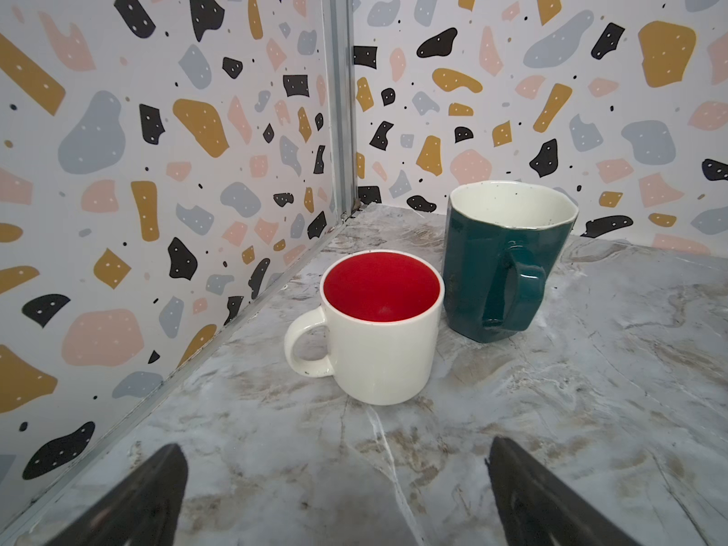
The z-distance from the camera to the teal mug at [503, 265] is 21.7 cm.
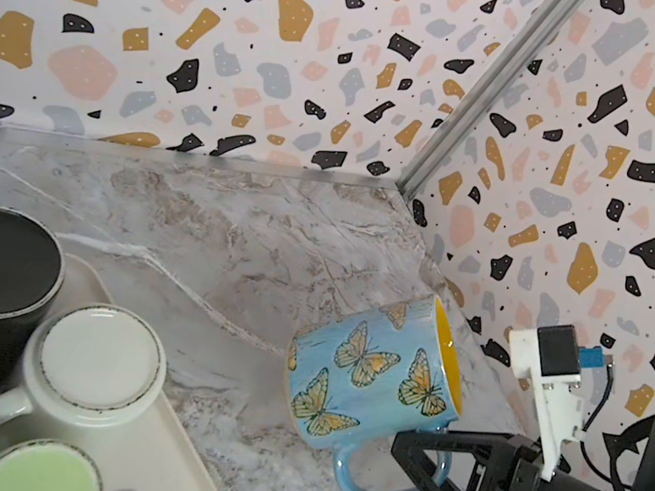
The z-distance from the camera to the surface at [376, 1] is 62.1 cm.
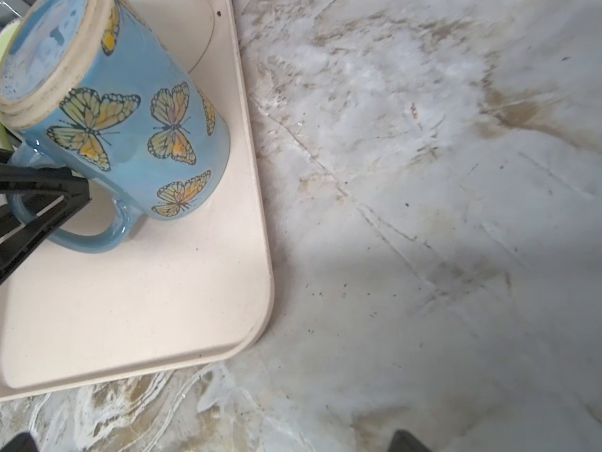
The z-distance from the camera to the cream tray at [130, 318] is 22.2 cm.
